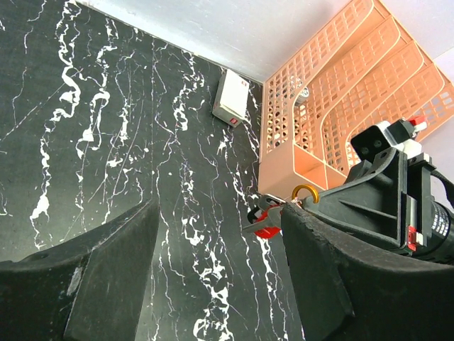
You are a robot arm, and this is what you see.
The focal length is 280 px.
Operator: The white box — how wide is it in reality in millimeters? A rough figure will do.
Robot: 62
